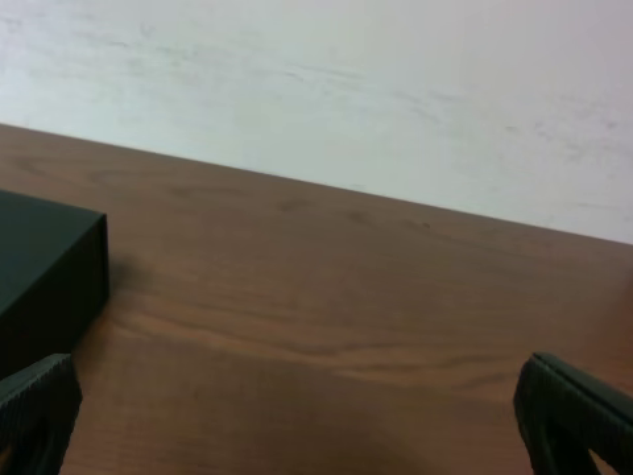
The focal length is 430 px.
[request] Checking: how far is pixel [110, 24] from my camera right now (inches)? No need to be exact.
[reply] 20 in
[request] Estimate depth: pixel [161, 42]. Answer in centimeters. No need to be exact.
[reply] 51 cm
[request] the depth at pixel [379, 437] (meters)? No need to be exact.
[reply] 0.29 m
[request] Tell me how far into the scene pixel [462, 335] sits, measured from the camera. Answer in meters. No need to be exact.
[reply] 0.40 m
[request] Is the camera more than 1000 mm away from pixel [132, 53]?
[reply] no
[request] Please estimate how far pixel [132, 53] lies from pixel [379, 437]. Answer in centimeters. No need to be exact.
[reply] 51 cm
